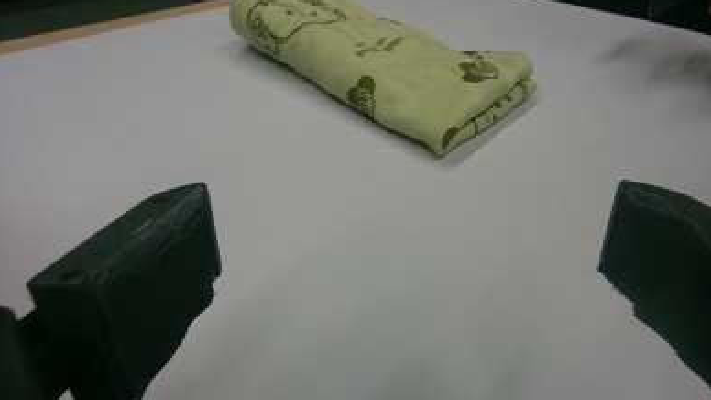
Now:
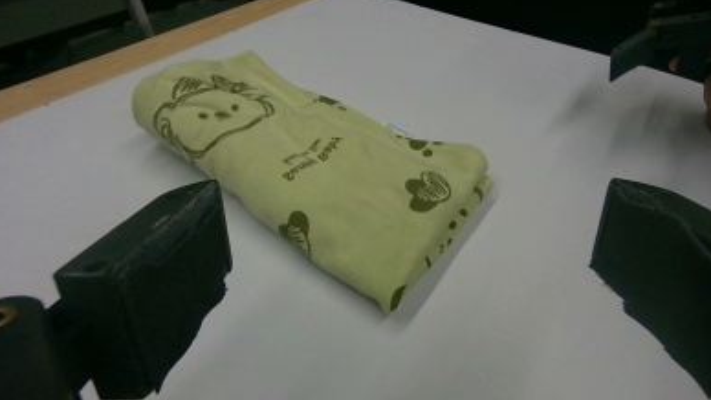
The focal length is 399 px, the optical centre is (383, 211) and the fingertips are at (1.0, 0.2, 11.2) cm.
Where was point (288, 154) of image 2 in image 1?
[358, 41]
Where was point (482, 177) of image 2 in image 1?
[527, 78]
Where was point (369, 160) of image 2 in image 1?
[428, 52]
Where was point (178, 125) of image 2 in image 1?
[268, 17]
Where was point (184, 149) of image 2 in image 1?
[271, 37]
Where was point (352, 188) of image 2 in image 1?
[413, 66]
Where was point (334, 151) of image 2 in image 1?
[397, 45]
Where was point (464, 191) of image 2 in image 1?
[510, 79]
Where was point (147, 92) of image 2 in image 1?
out of view
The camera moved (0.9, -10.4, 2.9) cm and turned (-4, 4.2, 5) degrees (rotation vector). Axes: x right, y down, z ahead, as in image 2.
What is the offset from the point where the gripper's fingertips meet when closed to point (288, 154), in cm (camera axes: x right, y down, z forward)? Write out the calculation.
In image 1: (358, 41)
Lens distortion: small
Corrected for the turn = (358, 41) rotated by (4, -4.2, -5) degrees = (310, 10)
Disparity in y = 10 - 154 = -144 px
Pixels from centre = 10 - 211 = -201 px
Depth = (focal length * move down - pixels from centre * move ahead) / disparity = (399 * (-10.4) - (-201) * 2.9) / (-144) = (-4149.6 - (-582.9)) / (-144) = -3566.7 / (-144) = 24.8 cm
Right of the camera = (x - centre x) * depth / focal length = (288 - 383) * 24.8 / 399 = -5.9 cm
Down from the camera = (y - centre y) * depth / focal length = (154 - 211) * 24.8 / 399 = -3.5 cm
Offset = (right, down, depth) - fingertips = (-5.9, -3.5, 24.8) - (1.0, 0.2, 11.2) = (-6.9, -3.7, 13.6) cm
Between the fingers? no
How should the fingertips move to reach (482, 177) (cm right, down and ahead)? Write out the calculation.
In image 1: (527, 78)
Lens distortion: small
Corrected for the turn = (527, 78) rotated by (4, -4.2, -5) degrees = (485, 39)
Disparity in y = 39 - 177 = -138 px
Pixels from centre = 39 - 211 = -172 px
Depth = (focal length * move down - pixels from centre * move ahead) / disparity = (399 * (-10.4) - (-172) * 2.9) / (-138) = (-4149.6 - (-498.8)) / (-138) = -3650.8 / (-138) = 26.5 cm
Right of the camera = (x - centre x) * depth / focal length = (482 - 383) * 26.5 / 399 = 6.6 cm
Down from the camera = (y - centre y) * depth / focal length = (177 - 211) * 26.5 / 399 = -2.3 cm
Offset = (right, down, depth) - fingertips = (6.6, -2.3, 26.5) - (1.0, 0.2, 11.2) = (5.6, -2.5, 15.3) cm
Between the fingers? no
